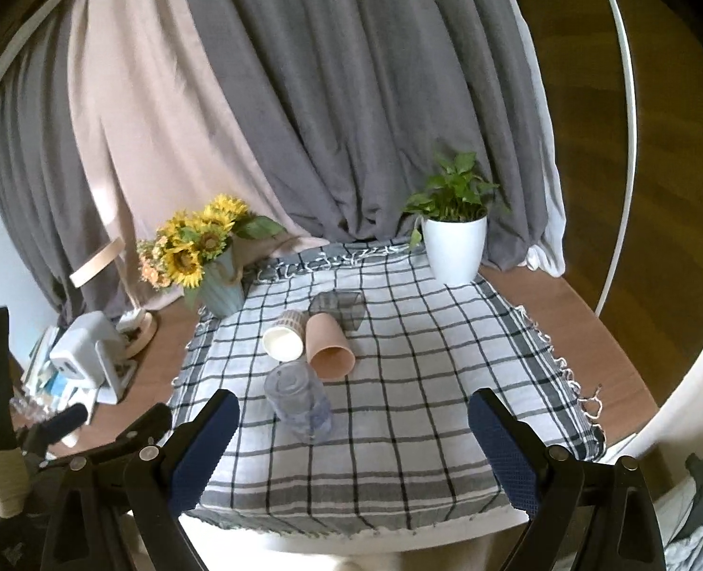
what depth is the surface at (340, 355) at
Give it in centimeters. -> about 47.4 centimeters
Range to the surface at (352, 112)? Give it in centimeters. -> about 55.0 centimeters
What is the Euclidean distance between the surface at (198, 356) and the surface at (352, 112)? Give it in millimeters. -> about 626 millimeters
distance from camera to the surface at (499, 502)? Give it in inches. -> about 10.2 inches
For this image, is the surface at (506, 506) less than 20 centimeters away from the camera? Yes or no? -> no
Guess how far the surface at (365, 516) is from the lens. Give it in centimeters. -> about 27.2 centimeters
